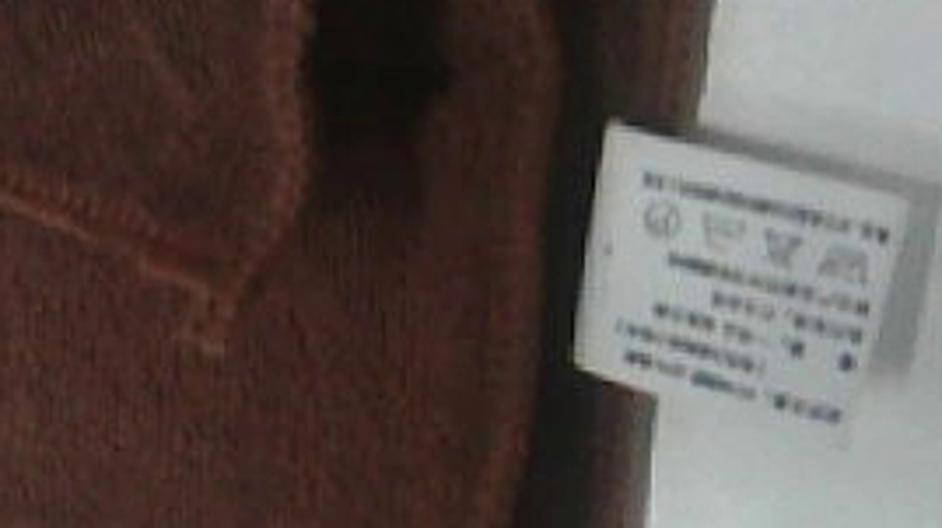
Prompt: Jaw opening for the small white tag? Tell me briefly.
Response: A grasp on the small white tag requires a jaw opening of about 29 mm.

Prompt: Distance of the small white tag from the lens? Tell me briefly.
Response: Along the camera's viewing axis, the small white tag is 172 mm out.

